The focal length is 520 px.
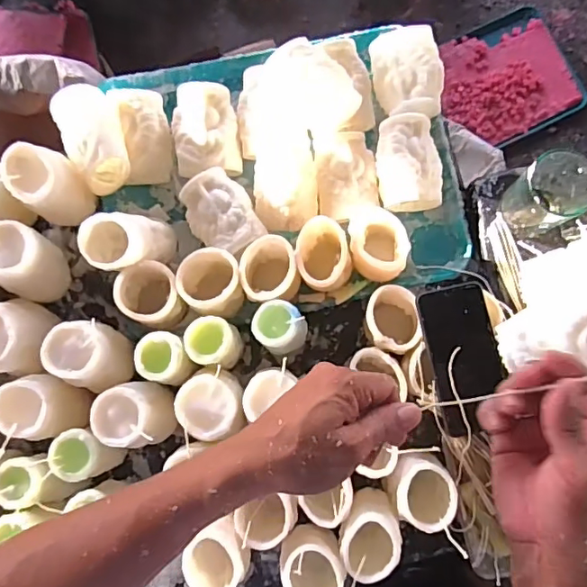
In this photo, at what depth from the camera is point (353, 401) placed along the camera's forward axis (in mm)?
341

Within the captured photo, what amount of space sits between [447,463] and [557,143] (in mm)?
1097

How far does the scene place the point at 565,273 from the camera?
54.7 centimetres

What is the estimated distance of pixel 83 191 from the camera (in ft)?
2.09

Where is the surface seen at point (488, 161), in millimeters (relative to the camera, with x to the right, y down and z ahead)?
(416, -279, 1090)

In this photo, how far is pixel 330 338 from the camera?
2.130 ft

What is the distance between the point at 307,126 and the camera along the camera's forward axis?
641mm

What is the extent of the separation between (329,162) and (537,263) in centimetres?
26.9

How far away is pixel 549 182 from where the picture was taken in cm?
60.3

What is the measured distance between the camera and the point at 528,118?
53.21 inches

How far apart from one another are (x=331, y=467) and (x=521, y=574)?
6.33 inches

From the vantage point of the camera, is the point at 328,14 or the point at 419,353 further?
the point at 328,14

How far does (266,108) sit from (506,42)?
1.07 m

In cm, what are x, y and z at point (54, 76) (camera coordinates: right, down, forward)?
(-39.4, -35.9, 90.9)

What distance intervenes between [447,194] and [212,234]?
11.67 inches

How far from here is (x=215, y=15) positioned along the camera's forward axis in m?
1.50

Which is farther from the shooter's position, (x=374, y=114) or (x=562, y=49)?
(x=562, y=49)

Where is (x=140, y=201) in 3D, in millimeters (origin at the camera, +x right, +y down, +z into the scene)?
(-194, -117, 686)

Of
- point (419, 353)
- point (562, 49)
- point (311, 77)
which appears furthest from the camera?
point (562, 49)

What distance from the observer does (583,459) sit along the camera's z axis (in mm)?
307

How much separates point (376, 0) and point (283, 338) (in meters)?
1.26

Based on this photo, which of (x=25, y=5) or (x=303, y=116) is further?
(x=25, y=5)

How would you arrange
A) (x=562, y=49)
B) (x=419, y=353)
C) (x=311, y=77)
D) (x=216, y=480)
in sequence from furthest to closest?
(x=562, y=49) > (x=311, y=77) > (x=419, y=353) > (x=216, y=480)
